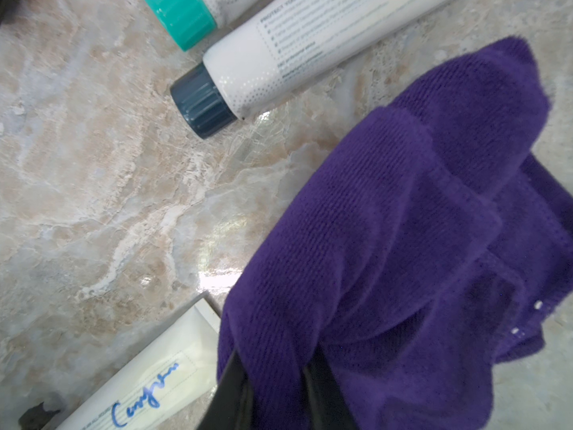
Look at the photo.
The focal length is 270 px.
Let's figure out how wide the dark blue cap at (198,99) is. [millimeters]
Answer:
The dark blue cap at (198,99): about 19 mm.
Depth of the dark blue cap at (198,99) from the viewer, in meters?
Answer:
Looks like 0.113 m.
